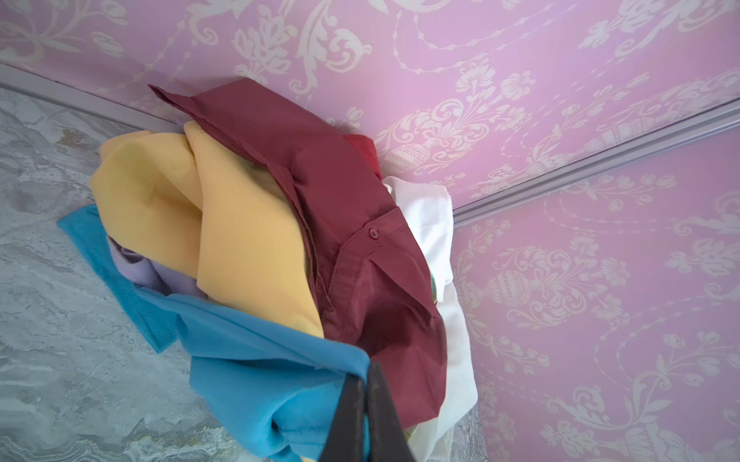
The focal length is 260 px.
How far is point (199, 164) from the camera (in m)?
0.22
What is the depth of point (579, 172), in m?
0.54
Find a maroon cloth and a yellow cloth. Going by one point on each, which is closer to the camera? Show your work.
Maroon cloth: pixel (368, 278), depth: about 24.3 cm
Yellow cloth: pixel (170, 172), depth: about 21.4 cm
Depths: 21.4 < 24.3
Answer: yellow cloth
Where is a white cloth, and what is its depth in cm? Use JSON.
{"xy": [422, 201], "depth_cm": 34.1}
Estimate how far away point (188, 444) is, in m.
0.25
